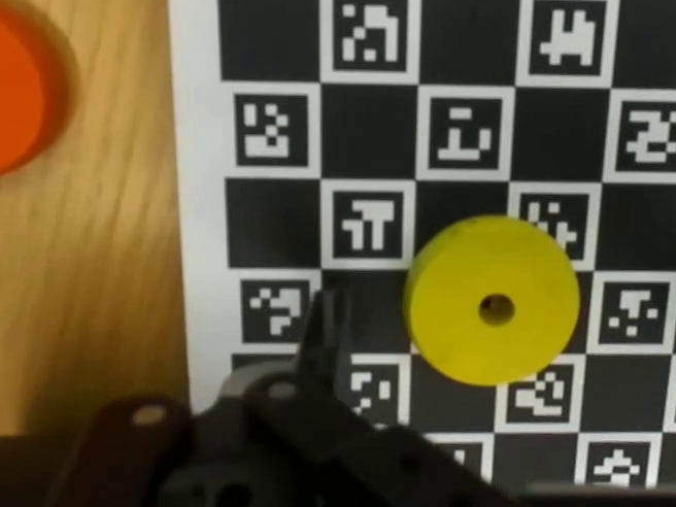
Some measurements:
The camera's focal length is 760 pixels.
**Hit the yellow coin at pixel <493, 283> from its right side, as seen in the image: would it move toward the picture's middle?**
yes

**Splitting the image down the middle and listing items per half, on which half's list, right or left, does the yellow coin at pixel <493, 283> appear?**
right

